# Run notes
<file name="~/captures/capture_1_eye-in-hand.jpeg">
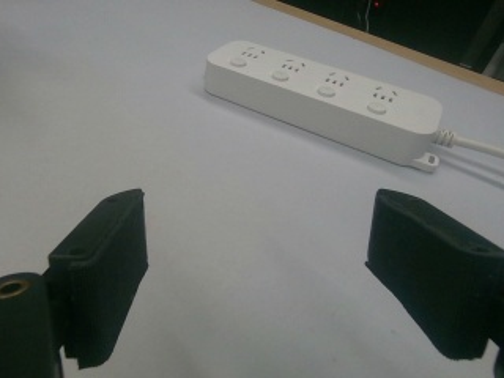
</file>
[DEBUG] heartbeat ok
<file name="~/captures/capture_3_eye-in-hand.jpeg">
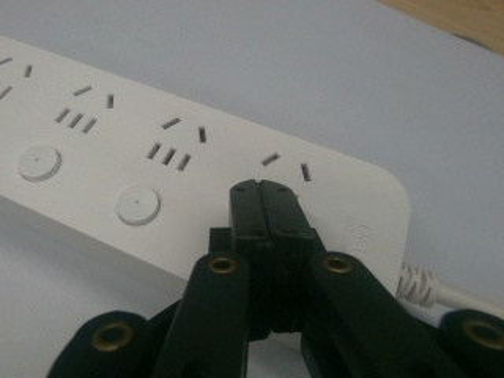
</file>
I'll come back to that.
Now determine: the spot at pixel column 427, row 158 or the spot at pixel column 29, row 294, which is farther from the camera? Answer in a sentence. Of the spot at pixel column 427, row 158 and the spot at pixel column 29, row 294, the one sitting further away is the spot at pixel column 427, row 158.
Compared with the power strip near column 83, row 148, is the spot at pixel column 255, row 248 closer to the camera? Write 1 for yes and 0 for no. 1
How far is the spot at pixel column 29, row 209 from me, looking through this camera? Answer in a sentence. Measured from the camera, the spot at pixel column 29, row 209 is 11.1 centimeters away.
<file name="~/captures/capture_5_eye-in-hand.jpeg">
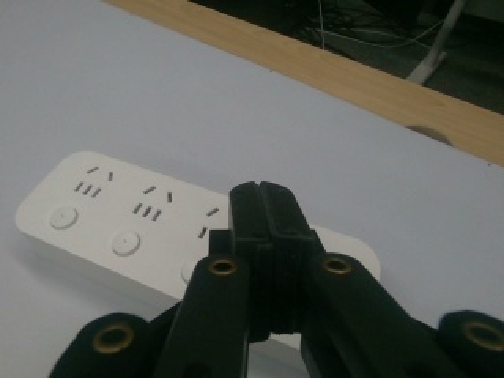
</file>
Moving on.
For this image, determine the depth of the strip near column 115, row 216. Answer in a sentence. The camera is separated from the strip near column 115, row 216 by 18.8 centimeters.
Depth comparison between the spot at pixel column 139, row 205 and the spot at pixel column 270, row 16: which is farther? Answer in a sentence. Of the spot at pixel column 139, row 205 and the spot at pixel column 270, row 16, the camera is farther from the spot at pixel column 270, row 16.
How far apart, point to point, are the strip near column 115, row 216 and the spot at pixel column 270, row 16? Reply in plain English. Straight-line distance, the strip near column 115, row 216 to the spot at pixel column 270, row 16: 161.6 centimeters.
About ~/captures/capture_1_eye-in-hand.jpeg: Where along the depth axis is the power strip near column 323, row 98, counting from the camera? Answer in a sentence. Relative to the camera, the power strip near column 323, row 98 sits at a depth of 27.9 centimeters.
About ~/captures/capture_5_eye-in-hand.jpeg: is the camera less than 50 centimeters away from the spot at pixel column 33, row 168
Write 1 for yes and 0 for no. 1
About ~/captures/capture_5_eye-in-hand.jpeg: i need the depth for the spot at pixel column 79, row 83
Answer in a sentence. From where the picture was taken, the spot at pixel column 79, row 83 is about 31.3 centimeters away.
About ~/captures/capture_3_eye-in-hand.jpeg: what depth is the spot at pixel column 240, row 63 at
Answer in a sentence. The spot at pixel column 240, row 63 is at a depth of 19.8 centimeters.
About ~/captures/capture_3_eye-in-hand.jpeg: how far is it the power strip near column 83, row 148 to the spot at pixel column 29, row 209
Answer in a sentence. distance from the power strip near column 83, row 148 to the spot at pixel column 29, row 209 is roughly 2.8 centimeters
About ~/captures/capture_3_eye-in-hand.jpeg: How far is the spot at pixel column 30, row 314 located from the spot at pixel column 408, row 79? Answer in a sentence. The Euclidean distance from the spot at pixel column 30, row 314 to the spot at pixel column 408, row 79 measures 22.0 centimeters.
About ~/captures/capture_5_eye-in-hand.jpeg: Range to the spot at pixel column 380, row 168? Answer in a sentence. The camera is separated from the spot at pixel column 380, row 168 by 26.8 centimeters.
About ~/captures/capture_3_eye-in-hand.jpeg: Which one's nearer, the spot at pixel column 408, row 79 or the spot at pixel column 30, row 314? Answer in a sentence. Between the spot at pixel column 408, row 79 and the spot at pixel column 30, row 314, the one more in the foreground is the spot at pixel column 30, row 314.
